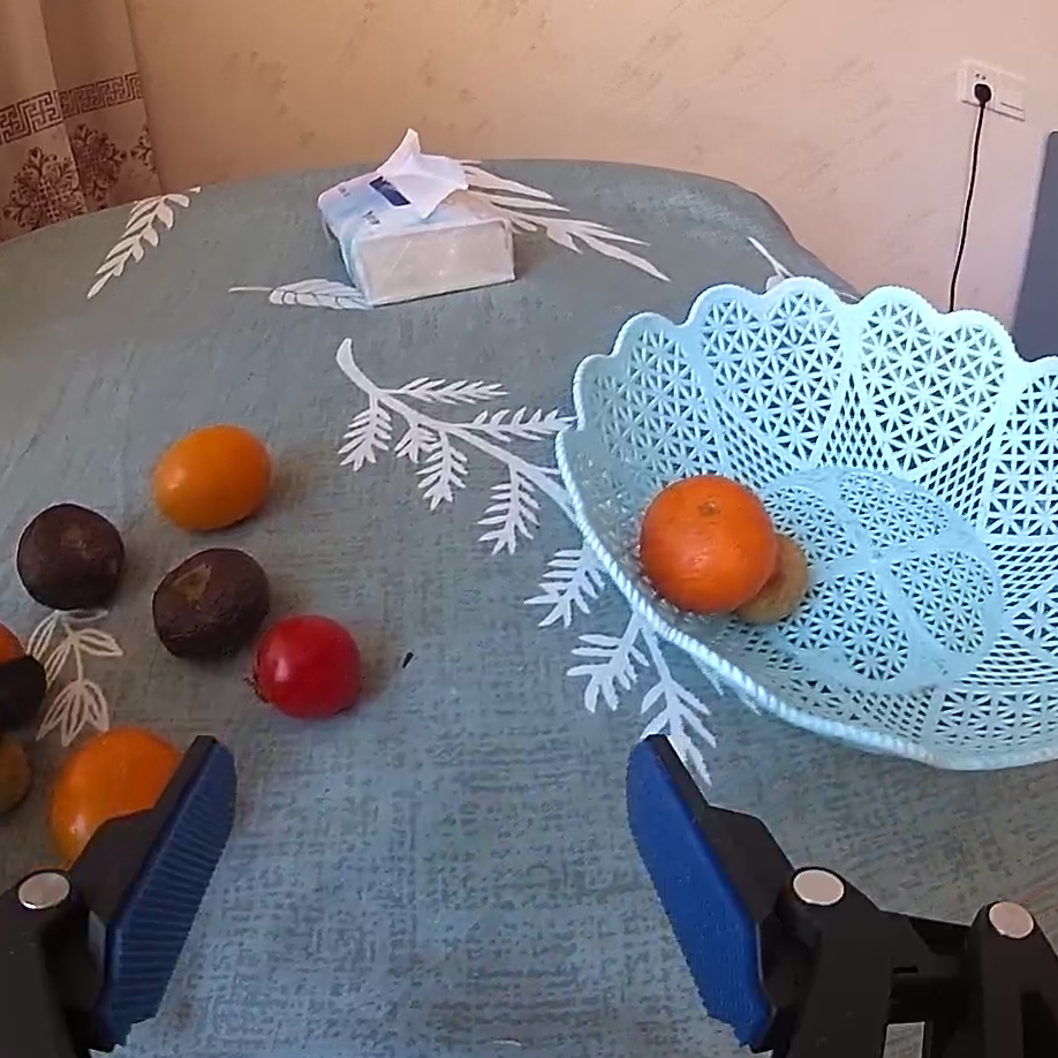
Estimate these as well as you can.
In 'from the camera, the orange fruit seen at (704, 544) is on the ___ of the red tomato seen at (307, 664)', which option is incorrect, left or right? -> Left.
If the orange fruit seen at (704, 544) tows the red tomato seen at (307, 664) behind it, which way is the pair heading in the image, right or left? -> Right.
Pushing it toward the image centre, which direction does the small brown fruit seen at (211, 601) go: left or right? -> Right.
